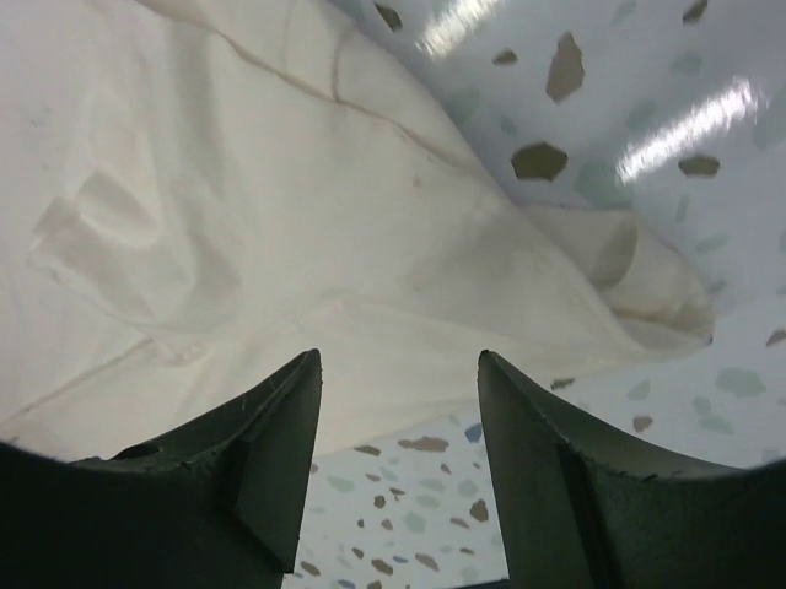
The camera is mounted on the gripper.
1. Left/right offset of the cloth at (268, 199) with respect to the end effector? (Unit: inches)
2.4 left
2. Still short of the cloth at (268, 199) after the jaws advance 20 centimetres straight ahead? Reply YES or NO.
NO.
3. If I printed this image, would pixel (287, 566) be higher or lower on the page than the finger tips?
Lower.
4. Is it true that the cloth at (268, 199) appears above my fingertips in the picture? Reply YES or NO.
YES.
